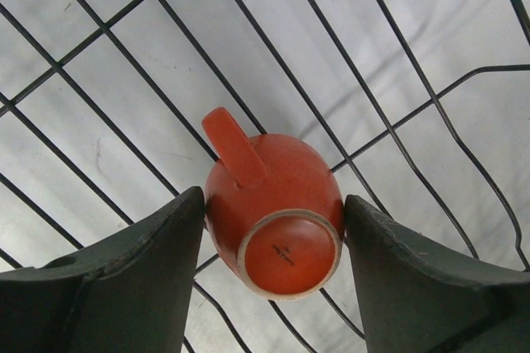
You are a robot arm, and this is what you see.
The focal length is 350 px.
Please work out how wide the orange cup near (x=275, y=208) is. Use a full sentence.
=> The orange cup near (x=275, y=208) measures 54 millimetres across.
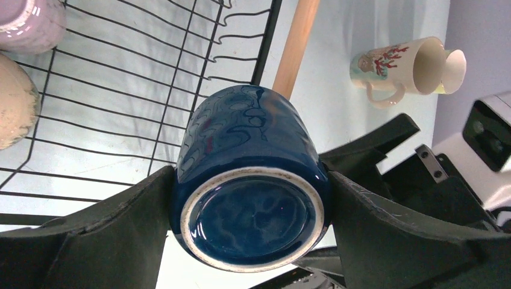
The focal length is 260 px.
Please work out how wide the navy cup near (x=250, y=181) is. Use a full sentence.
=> The navy cup near (x=250, y=181) measures 71 millimetres across.
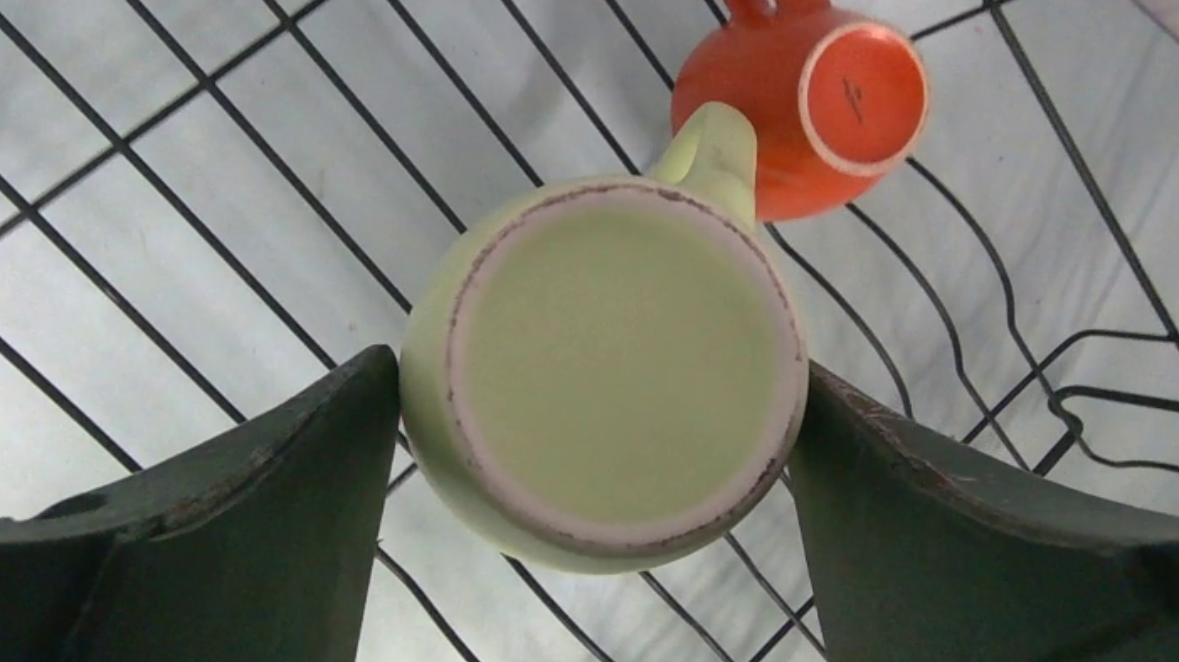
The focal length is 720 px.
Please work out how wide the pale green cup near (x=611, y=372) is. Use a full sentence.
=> The pale green cup near (x=611, y=372) measures 64 millimetres across.
